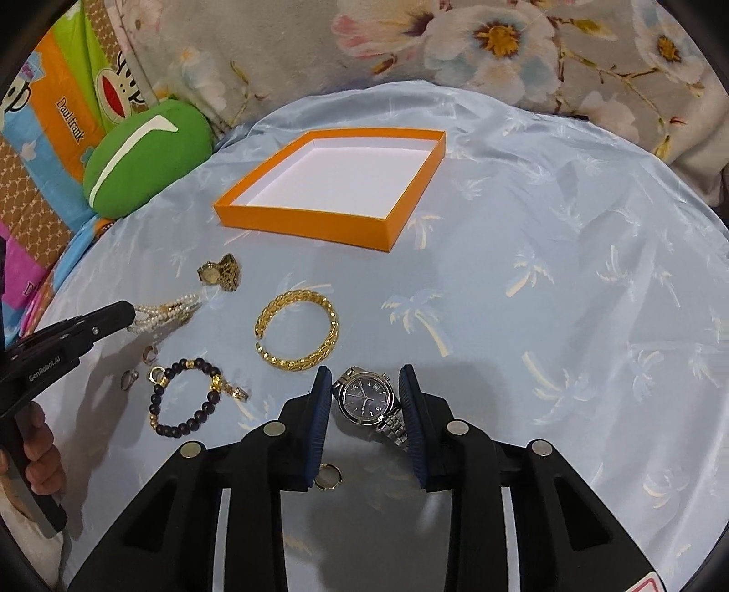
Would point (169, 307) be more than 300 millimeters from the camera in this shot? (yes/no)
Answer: No
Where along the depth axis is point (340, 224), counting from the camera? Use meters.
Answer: 0.214
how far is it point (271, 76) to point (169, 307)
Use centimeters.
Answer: 48.4
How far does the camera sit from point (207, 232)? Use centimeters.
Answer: 29.1
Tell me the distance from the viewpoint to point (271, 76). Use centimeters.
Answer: 38.7
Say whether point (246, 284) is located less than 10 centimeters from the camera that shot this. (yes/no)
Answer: No
